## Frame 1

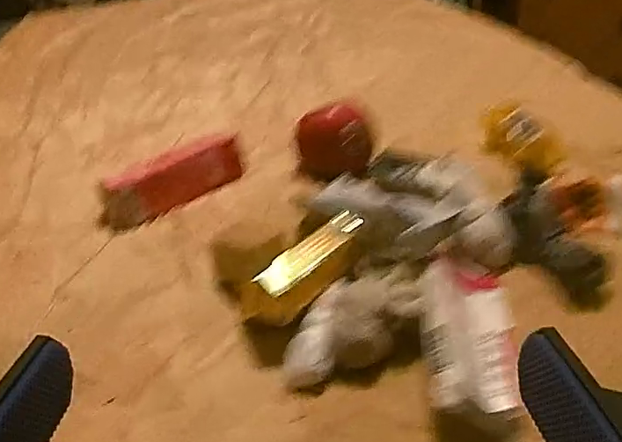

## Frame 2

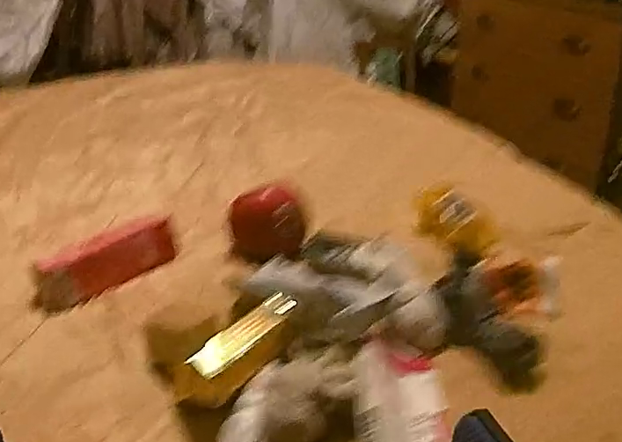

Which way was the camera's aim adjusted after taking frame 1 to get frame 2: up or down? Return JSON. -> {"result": "up"}
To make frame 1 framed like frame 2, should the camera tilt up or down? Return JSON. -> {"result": "up"}
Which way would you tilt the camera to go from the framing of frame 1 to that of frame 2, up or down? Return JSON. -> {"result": "up"}
